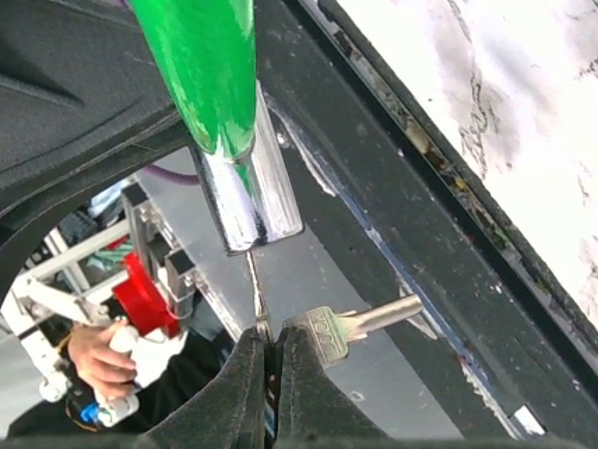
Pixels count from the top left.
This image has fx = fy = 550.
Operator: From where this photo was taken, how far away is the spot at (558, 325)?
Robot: 9.1 in
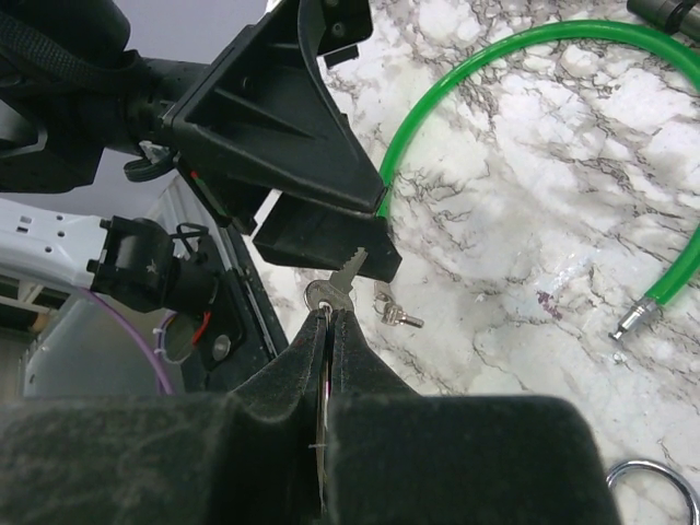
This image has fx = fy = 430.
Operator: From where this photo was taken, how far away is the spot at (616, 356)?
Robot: 10.4 in
